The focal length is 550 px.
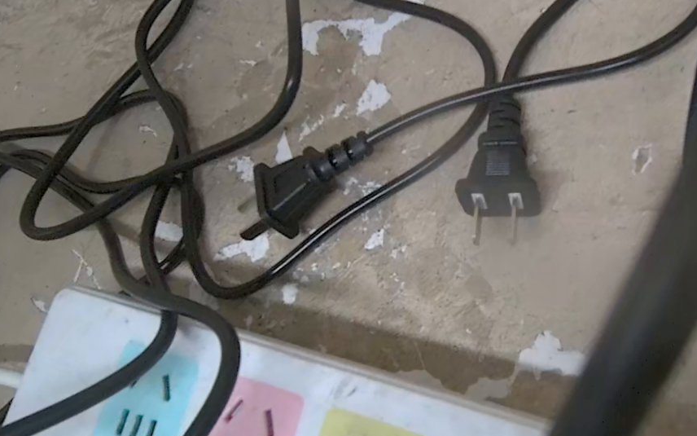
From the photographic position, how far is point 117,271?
0.23m

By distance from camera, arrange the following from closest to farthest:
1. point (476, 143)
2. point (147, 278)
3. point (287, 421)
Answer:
1. point (287, 421)
2. point (476, 143)
3. point (147, 278)

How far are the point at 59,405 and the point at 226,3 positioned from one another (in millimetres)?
191

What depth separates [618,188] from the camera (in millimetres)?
172

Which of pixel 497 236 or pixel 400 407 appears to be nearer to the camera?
pixel 400 407

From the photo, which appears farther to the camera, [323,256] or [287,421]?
[323,256]

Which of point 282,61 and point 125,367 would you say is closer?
point 125,367

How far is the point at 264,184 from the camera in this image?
0.727 ft

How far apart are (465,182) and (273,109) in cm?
9.1

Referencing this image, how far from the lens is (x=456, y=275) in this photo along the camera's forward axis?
0.625ft

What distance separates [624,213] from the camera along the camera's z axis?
16.8cm

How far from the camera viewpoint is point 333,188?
0.752ft

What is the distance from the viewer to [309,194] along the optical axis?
8.48 inches

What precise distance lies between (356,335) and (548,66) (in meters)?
0.12

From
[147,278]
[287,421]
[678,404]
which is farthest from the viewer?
[147,278]

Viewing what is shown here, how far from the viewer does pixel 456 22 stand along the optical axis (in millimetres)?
220

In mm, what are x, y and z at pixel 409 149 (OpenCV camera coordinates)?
(26, -25, 218)

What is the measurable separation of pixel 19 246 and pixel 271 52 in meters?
0.15

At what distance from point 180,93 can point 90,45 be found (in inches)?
3.07

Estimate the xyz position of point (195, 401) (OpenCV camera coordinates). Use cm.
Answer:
(-4.7, 5.5, 18.8)

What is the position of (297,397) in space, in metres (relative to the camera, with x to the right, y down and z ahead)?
(-0.014, 0.051, 0.171)

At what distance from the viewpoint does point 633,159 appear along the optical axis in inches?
6.77

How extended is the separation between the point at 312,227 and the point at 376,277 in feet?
0.12
